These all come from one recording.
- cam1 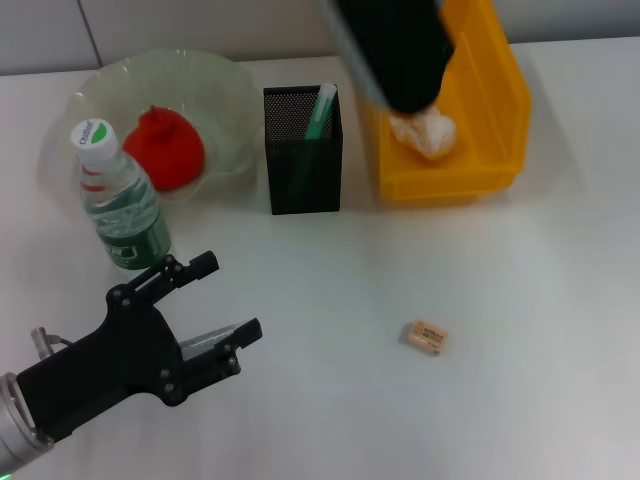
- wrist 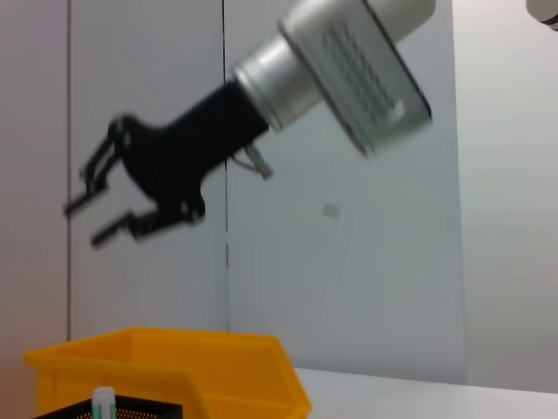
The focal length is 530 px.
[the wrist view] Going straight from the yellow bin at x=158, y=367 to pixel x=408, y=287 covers 0.520 m.
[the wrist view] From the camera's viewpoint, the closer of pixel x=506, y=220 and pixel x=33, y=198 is pixel x=33, y=198.
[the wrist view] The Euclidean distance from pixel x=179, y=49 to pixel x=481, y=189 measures 0.979 m.
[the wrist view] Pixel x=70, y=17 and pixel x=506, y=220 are 1.224 m apart.
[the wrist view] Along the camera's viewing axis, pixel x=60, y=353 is 0.499 m out.
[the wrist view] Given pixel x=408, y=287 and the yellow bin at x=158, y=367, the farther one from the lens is pixel x=408, y=287.
